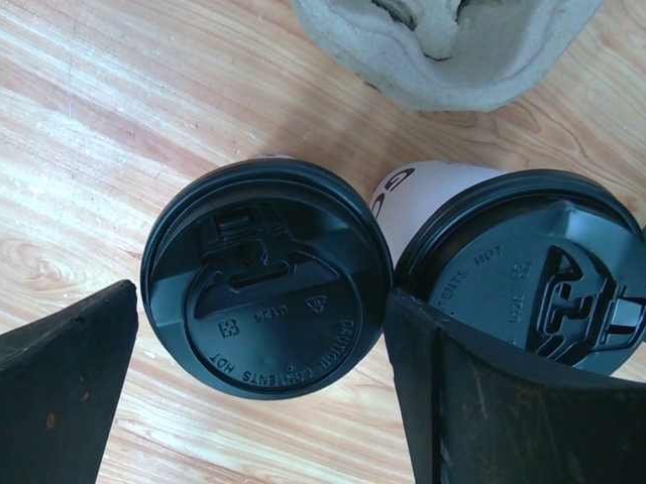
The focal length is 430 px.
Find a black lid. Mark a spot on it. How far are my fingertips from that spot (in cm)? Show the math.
Where the fingertips would meet: at (258, 292), depth ≈ 14.9 cm
Black lid: at (266, 271), depth ≈ 14.1 cm
Ahead = object depth - fingertip depth = 14.1 - 14.9 = -0.8 cm
Right of the fingertips ≈ 0.3 cm
Down from the fingertips ≈ -0.8 cm
Total distance = √(ahead² + right² + down²) = √((-0.8)² + 0.3² + (-0.8)²) = 1.2 cm
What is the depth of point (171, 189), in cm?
25.1
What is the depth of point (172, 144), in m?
0.24
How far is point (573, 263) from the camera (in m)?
0.14
